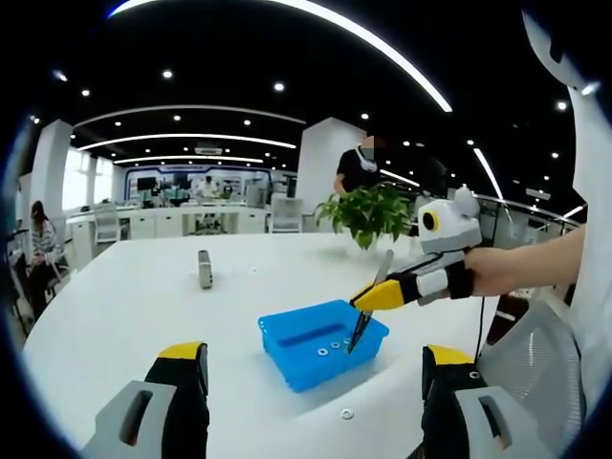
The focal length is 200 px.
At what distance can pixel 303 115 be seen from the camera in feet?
10.546

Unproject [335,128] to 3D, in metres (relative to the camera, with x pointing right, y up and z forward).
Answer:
(0.294, 2.012, 2.944)

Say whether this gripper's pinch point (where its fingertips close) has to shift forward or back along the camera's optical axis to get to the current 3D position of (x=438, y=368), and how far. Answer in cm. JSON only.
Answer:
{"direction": "back", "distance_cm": 4.8}

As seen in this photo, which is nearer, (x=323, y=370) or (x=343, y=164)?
(x=323, y=370)

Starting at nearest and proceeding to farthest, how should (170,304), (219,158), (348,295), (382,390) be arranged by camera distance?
(382,390)
(170,304)
(348,295)
(219,158)

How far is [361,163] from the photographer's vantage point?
152.3 centimetres

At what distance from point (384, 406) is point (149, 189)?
5.993 meters

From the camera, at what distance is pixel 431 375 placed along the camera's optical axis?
68 mm

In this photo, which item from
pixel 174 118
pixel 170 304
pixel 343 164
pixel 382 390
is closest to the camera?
pixel 382 390

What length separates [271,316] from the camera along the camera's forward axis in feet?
0.934

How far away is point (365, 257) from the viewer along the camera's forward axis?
881 mm

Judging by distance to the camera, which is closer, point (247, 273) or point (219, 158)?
point (247, 273)

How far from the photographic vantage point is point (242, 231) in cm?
265.4

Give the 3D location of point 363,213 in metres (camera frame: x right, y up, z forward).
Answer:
(0.164, 0.124, 0.697)

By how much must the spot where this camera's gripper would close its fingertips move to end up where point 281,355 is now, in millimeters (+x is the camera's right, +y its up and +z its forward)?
(-46, -68, 98)

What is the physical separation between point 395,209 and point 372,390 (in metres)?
0.657

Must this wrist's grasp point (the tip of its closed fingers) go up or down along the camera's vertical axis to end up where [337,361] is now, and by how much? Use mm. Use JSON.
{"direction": "down", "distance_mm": 85}

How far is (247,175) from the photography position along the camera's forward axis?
15.969 feet

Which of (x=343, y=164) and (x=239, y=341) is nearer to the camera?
(x=239, y=341)

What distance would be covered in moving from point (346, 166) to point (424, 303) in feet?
5.163

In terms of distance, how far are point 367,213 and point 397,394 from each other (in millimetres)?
587

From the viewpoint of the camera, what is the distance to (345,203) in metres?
0.764

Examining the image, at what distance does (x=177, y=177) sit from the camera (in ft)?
13.653

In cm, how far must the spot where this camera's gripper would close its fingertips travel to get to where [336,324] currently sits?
25.9

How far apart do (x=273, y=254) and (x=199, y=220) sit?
4122 mm

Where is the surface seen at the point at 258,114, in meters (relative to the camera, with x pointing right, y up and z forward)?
(-1.145, 2.615, 3.169)

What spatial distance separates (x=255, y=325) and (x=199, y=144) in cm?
584.4
